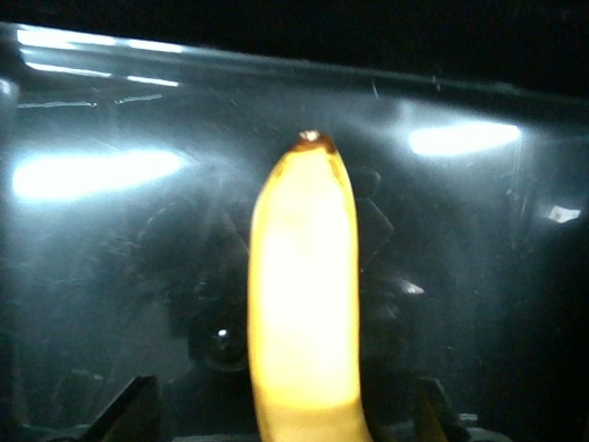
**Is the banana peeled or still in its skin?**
The banana is still in its skin.

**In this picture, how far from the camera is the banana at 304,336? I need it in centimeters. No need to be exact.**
13

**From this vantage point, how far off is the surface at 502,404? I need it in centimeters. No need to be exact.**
17

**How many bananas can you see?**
One banana.

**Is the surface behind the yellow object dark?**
Yes, it is dark.

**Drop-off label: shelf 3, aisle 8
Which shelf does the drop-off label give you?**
Shelf 3.

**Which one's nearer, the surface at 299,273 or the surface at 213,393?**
surface at 299,273

